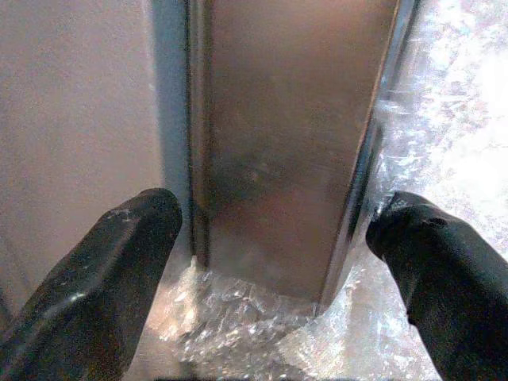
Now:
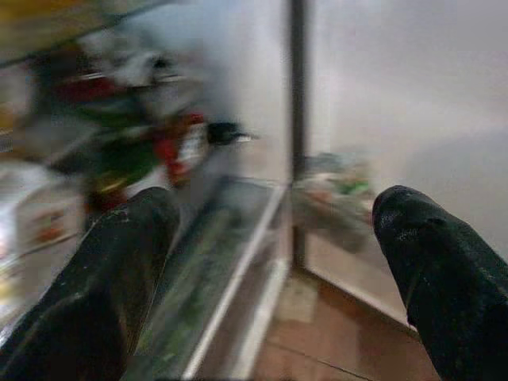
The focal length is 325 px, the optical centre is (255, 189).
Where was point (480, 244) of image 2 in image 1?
on the gripper
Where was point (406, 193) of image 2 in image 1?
on the gripper
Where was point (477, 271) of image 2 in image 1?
on the gripper
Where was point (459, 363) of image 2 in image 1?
on the gripper
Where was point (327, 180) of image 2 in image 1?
hidden
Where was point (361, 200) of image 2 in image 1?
hidden
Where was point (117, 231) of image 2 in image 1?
on the gripper
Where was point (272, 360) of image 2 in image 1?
out of view
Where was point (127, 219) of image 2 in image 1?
on the gripper
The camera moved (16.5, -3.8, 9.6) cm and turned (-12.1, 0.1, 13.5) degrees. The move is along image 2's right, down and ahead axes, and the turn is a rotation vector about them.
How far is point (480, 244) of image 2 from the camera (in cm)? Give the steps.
In image 1: it moves with the camera, so can't triangulate
Depth by eye ≈ 6.7 cm
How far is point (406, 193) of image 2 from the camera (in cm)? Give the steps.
In image 1: it moves with the camera, so can't triangulate
Depth by eye ≈ 9.2 cm
